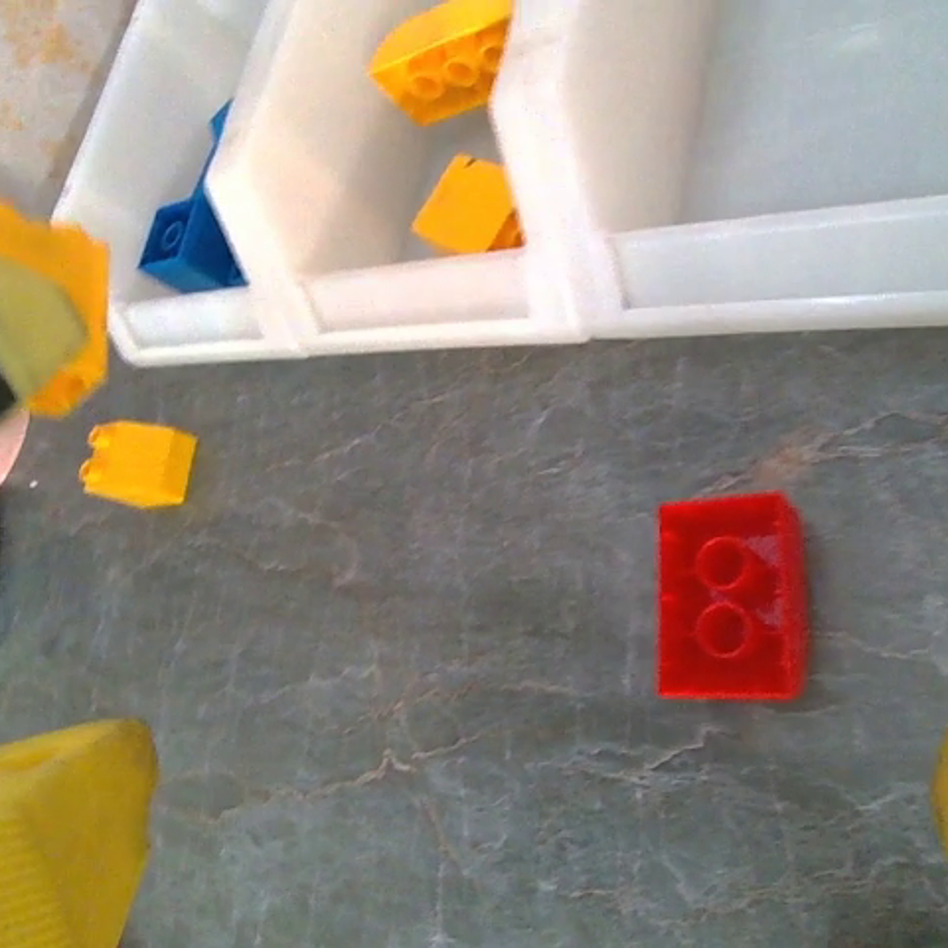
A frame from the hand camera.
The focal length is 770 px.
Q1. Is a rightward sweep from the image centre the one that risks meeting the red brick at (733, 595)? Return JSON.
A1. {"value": "yes"}

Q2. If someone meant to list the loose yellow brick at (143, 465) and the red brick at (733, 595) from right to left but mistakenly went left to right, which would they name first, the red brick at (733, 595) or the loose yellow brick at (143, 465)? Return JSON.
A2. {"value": "the loose yellow brick"}

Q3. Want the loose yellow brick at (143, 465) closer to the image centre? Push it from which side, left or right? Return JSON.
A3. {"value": "left"}

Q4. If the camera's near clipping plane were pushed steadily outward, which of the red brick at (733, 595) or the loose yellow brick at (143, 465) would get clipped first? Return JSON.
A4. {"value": "the red brick"}

